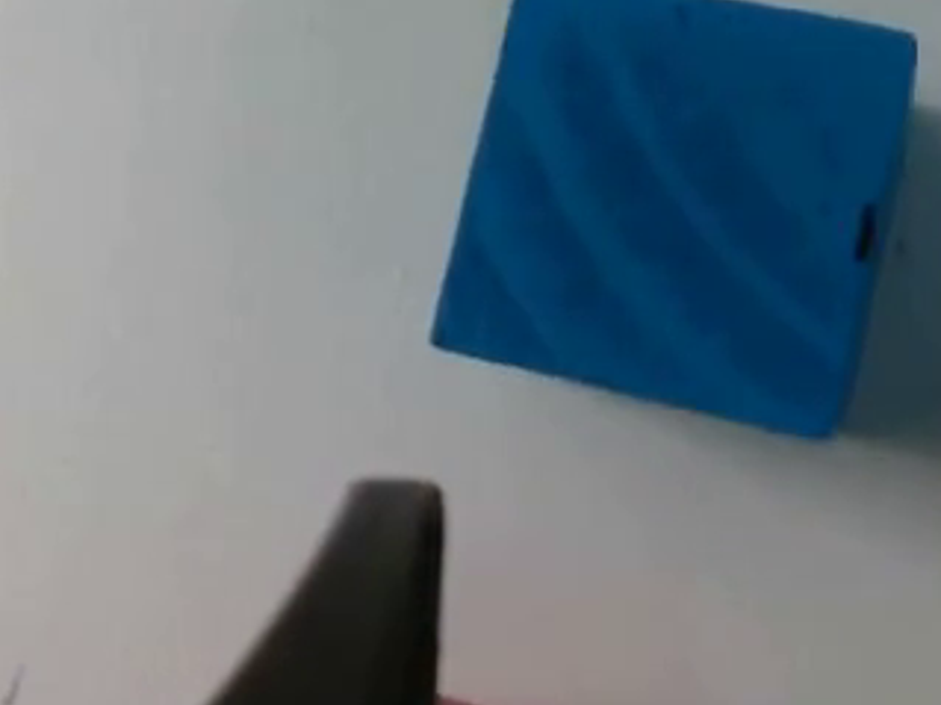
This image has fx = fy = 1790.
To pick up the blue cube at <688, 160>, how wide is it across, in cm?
roughly 5.0 cm
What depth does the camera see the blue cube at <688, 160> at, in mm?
That's 216 mm.
